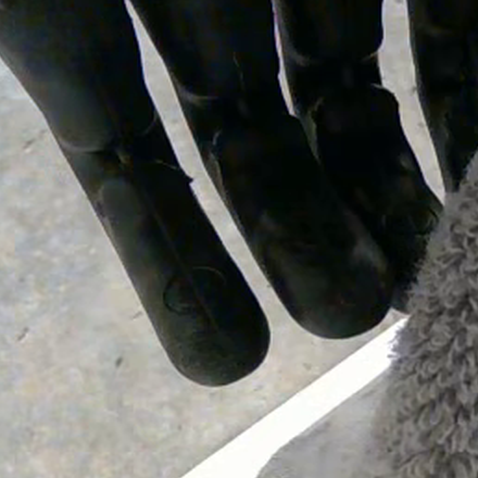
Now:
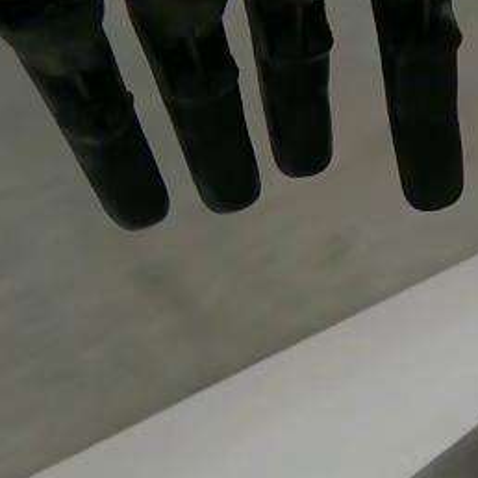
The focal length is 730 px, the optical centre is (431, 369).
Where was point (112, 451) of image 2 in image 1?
[349, 372]
